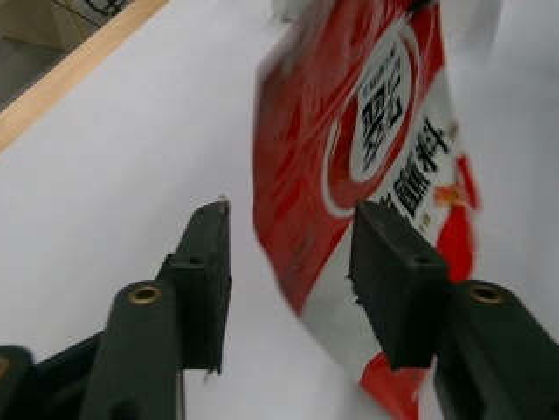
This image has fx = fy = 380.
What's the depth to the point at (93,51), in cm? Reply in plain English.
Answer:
The photo places the point at (93,51) at a depth of 47.9 centimetres.
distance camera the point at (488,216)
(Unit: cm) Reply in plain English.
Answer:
Measured from the camera, the point at (488,216) is 27.5 centimetres away.
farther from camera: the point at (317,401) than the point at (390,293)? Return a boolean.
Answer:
True
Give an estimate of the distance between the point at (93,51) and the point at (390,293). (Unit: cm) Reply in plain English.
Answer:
A string stretched from the point at (93,51) to the point at (390,293) would measure 53.0 centimetres.
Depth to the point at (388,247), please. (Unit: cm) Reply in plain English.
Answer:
In camera coordinates, the point at (388,247) has a depth of 8.3 centimetres.
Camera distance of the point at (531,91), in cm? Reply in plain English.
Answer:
Seen from the camera, the point at (531,91) lies at a depth of 34.4 centimetres.
